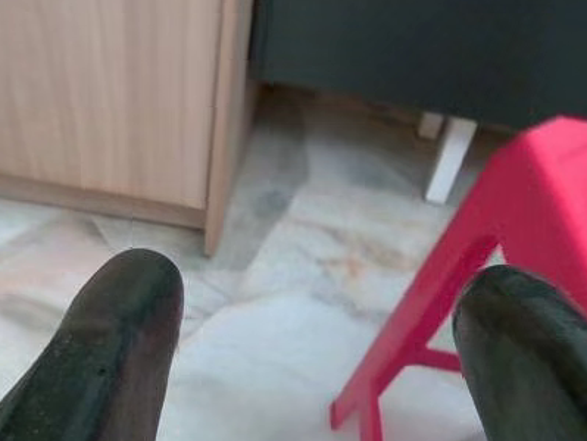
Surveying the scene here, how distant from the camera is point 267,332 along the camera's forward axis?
849 mm

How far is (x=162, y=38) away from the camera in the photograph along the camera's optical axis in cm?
73.7

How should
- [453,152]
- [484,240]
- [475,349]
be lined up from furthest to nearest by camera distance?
1. [453,152]
2. [484,240]
3. [475,349]

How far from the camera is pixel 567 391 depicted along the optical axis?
71 mm

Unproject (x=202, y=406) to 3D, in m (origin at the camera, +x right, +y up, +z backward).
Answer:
(-0.116, -0.234, -0.738)

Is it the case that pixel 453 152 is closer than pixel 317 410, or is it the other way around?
pixel 317 410

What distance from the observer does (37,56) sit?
2.509ft

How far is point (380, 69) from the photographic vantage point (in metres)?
0.919

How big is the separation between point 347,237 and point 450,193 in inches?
11.29

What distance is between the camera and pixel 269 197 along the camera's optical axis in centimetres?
110.7

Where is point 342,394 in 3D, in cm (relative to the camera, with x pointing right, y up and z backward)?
(6.0, -21.8, -74.0)

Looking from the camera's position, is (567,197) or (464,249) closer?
(567,197)

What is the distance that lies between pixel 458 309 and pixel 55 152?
0.845 meters

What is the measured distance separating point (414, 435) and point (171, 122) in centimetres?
51.9

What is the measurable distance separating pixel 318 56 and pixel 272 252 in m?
0.312

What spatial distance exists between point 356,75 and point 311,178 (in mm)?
292

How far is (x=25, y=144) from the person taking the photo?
850 mm

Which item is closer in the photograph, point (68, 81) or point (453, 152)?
point (68, 81)

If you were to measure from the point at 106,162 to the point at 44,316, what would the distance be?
0.233 meters

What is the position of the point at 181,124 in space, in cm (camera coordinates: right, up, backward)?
(-15.0, 12.8, -80.8)

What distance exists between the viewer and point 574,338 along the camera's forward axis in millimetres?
75

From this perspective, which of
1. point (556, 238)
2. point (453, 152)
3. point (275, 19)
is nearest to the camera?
point (556, 238)

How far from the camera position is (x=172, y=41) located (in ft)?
2.418
